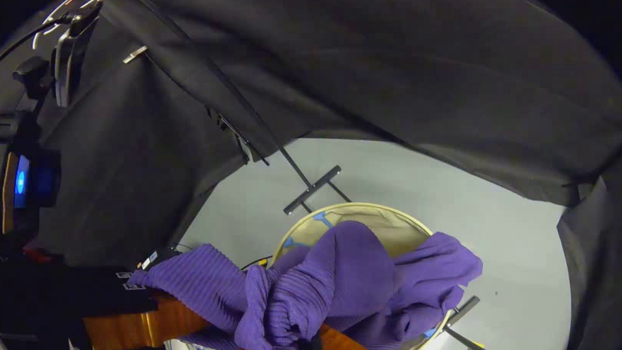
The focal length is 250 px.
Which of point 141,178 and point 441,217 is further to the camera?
point 141,178

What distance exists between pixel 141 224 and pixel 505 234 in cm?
160.2

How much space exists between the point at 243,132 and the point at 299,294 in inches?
40.68

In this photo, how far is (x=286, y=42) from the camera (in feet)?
1.99

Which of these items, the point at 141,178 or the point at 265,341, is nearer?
the point at 265,341

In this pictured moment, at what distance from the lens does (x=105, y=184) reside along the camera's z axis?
806 millimetres

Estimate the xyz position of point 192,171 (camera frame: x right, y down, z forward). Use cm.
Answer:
(-58.2, -3.5, 111.8)

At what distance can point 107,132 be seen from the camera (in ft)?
2.40

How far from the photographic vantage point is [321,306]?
11.6 cm

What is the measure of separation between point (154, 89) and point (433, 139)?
1.05 metres

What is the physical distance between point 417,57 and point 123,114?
1022mm

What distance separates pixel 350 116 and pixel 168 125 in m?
0.74

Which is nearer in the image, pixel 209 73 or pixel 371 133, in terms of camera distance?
pixel 209 73

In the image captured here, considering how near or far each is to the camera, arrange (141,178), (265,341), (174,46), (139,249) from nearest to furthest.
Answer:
(265,341) → (174,46) → (141,178) → (139,249)

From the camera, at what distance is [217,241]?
3.457 feet

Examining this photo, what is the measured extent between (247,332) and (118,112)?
1.04 meters

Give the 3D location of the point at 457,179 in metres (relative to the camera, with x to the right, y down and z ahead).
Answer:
(0.544, -0.004, 0.805)

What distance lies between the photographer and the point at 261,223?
3.363 feet

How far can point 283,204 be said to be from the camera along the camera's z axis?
3.366ft

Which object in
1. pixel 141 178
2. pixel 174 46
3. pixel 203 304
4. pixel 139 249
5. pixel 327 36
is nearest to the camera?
pixel 203 304

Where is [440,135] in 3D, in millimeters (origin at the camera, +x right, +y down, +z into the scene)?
(419, -160, 720)

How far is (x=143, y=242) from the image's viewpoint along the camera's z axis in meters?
1.07

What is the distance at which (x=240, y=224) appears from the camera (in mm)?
1063
